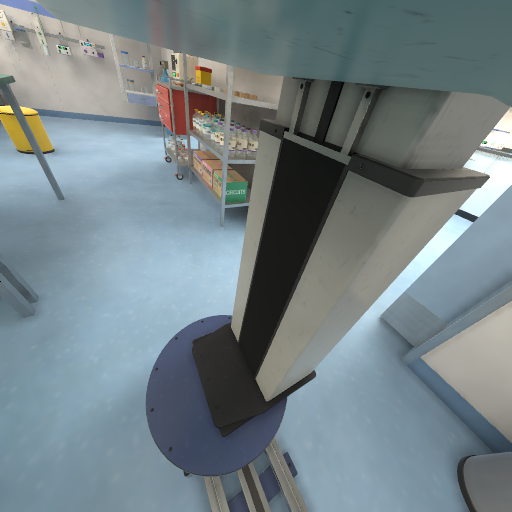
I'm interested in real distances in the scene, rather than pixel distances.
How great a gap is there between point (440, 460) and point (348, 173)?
1.174 metres

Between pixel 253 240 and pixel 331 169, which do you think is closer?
pixel 331 169

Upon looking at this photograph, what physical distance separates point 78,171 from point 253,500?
2902 mm

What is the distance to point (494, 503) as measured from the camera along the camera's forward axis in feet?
1.962

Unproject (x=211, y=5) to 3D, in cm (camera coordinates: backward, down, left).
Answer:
(-7.0, -8.9, 1.6)

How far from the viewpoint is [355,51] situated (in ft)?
0.286

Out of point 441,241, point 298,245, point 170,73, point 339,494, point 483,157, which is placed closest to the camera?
point 298,245

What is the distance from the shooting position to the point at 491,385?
749mm

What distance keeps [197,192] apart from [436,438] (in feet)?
7.916

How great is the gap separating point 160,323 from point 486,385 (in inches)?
54.98

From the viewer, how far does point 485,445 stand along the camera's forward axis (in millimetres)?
798

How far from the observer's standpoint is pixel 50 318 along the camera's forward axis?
90.1 cm

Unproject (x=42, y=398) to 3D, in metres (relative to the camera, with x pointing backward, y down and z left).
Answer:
(-0.692, 0.505, 0.756)

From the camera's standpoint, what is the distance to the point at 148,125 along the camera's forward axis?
14.176 ft

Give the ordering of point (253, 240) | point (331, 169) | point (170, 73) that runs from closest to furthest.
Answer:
point (331, 169)
point (253, 240)
point (170, 73)

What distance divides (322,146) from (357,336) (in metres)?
1.145

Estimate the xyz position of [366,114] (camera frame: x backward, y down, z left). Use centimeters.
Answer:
(-18.9, -13.7, -10.7)

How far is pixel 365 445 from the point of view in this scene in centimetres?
73.6

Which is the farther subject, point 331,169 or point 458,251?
point 458,251

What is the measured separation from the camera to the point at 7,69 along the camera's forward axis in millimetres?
3075

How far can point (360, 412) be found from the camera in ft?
2.674

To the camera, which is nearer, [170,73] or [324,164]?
[324,164]

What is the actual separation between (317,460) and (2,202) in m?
2.545
